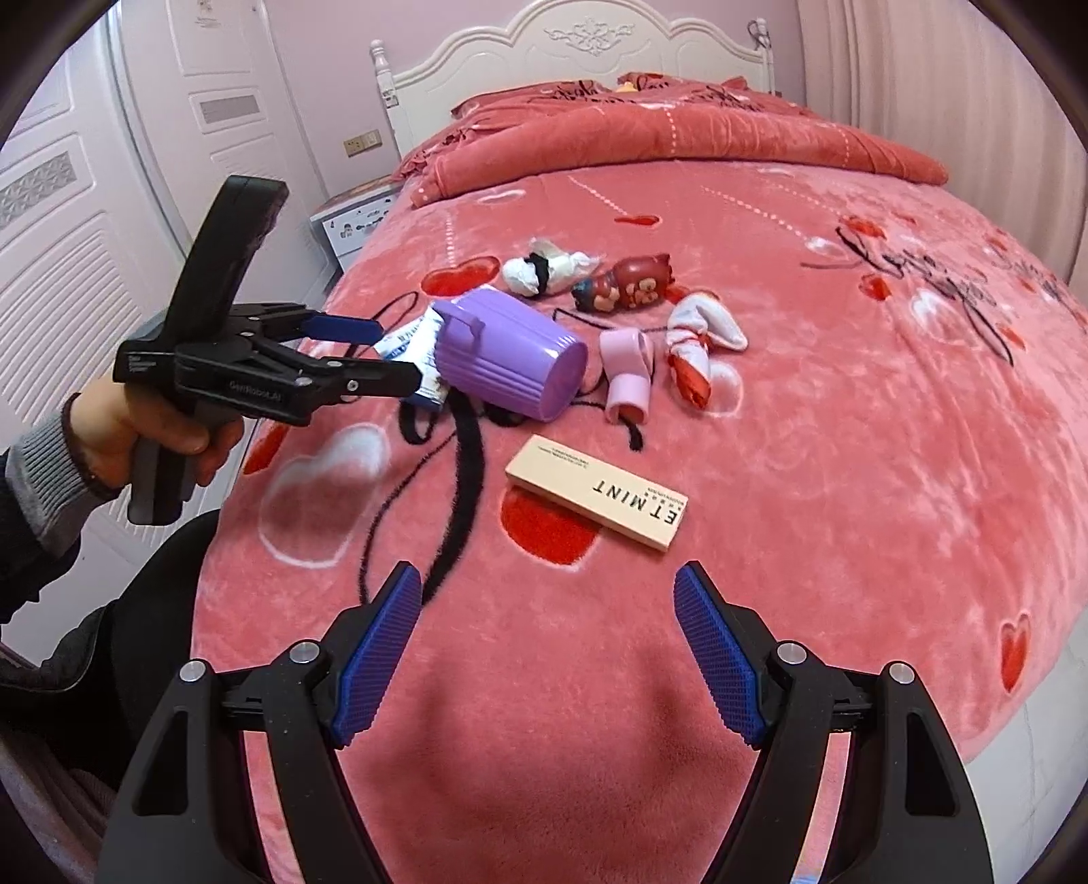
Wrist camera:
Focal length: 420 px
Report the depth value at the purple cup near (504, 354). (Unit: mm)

222 millimetres.

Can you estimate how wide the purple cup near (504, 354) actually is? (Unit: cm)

6.1 centimetres.

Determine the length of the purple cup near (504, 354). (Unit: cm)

8.7 centimetres.

